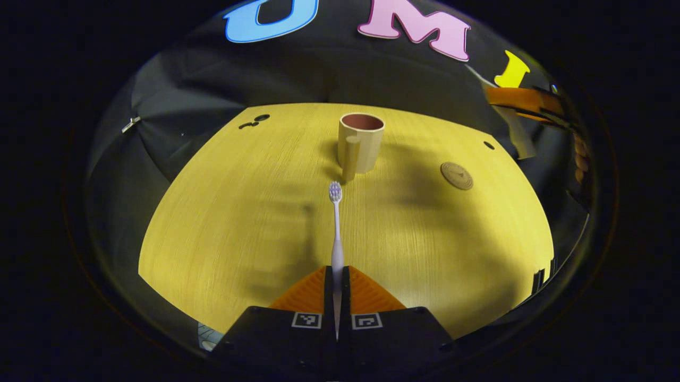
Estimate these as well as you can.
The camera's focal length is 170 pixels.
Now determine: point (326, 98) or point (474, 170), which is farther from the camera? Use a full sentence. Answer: Measured from the camera, the farther of point (326, 98) and point (474, 170) is point (326, 98).
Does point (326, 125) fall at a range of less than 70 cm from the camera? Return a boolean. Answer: True
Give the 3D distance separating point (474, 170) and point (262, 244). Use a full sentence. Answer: The Euclidean distance from point (474, 170) to point (262, 244) measures 49.5 cm.
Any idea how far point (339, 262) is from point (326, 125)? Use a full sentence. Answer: The direct distance between point (339, 262) and point (326, 125) works out to 39.7 cm.
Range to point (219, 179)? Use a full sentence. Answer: The range from the camera to point (219, 179) is 28.0 cm.
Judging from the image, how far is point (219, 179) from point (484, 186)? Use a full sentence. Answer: Taking depth into account, point (219, 179) and point (484, 186) are 59.3 cm apart.
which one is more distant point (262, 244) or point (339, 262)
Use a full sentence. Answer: Ranking point (262, 244) and point (339, 262) by depth, the farther comes out as point (262, 244).
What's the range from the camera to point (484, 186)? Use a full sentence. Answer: Point (484, 186) lies at roughly 30.1 cm from the camera.
